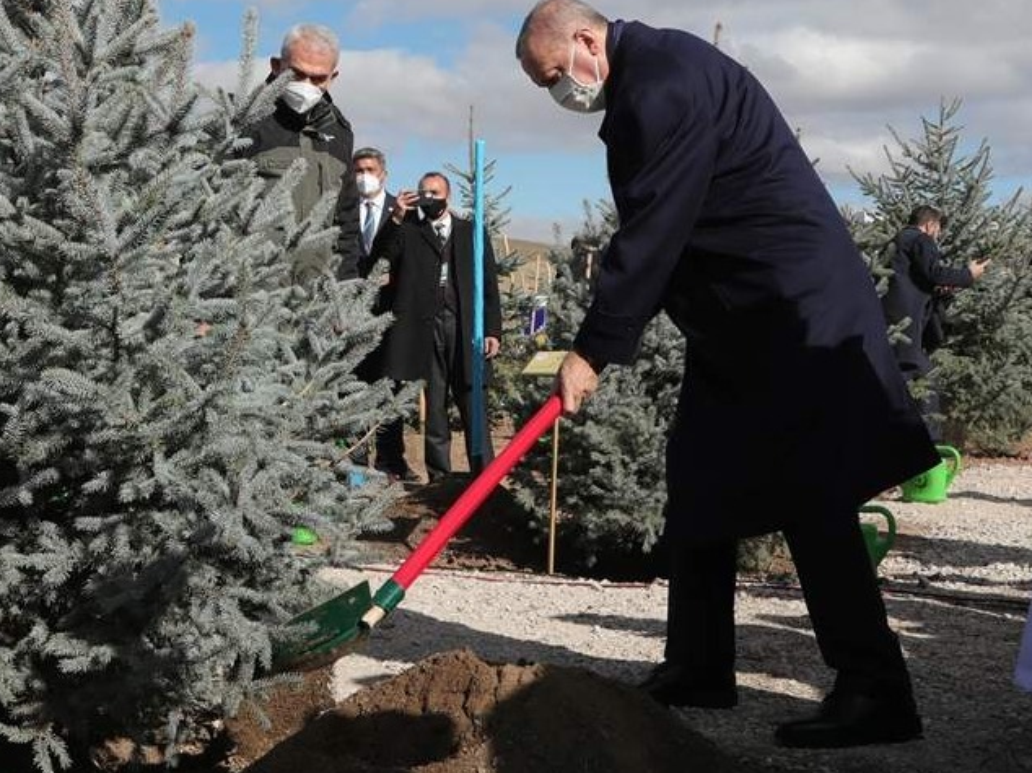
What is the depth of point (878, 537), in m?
6.71
